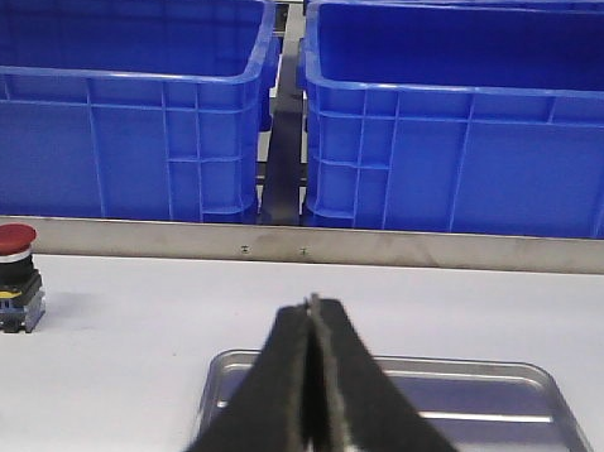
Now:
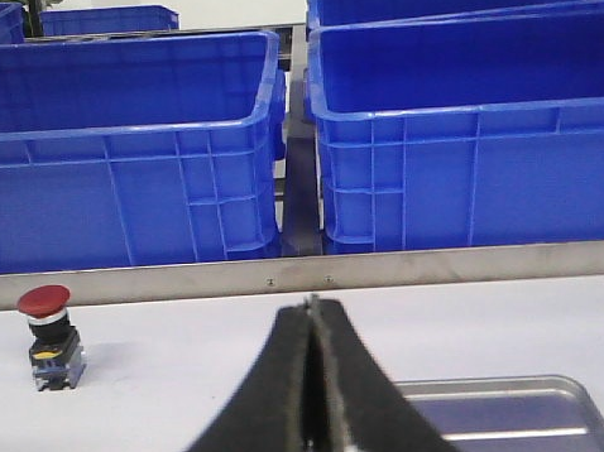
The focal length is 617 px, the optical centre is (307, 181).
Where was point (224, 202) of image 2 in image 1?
[205, 161]
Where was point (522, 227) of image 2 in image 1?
[503, 217]
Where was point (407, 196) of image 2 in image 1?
[392, 173]
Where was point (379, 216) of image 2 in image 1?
[362, 192]
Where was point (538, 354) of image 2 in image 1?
[509, 341]
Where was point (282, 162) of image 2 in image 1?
[267, 134]
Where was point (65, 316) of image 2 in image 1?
[29, 257]
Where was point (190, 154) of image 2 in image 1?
[175, 107]
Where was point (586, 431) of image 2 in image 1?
[552, 420]
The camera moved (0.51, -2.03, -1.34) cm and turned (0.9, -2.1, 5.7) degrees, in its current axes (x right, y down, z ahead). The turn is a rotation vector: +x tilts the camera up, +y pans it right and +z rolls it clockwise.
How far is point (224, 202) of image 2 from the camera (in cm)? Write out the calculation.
Same point in image 1: (205, 161)
Lens distortion: small
Without the rotation = (205, 161) rotated by (-0.9, 2.1, -5.7) degrees = (227, 180)
Shift in y = 180 - 202 = -22 px
Pixels from centre = 180 - 181 = -1 px
Depth = (focal length * move down - pixels from centre * move ahead) / shift = (617 * (-2.03) - (-1) * (-1.34)) / (-22) = (-1252.51 - 1.34) / (-22) = -1253.85 / (-22) = 57.0 cm
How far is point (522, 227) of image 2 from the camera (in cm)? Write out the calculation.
Same point in image 1: (503, 217)
Lens distortion: small
Without the rotation = (503, 217) rotated by (-0.9, 2.1, -5.7) degrees = (531, 206)
Shift in y = 206 - 227 = -21 px
Pixels from centre = 206 - 181 = 25 px
Depth = (focal length * move down - pixels from centre * move ahead) / shift = (617 * (-2.03) - 25 * (-1.34)) / (-21) = (-1252.51 - (-33.5)) / (-21) = -1219.01 / (-21) = 58.0 cm
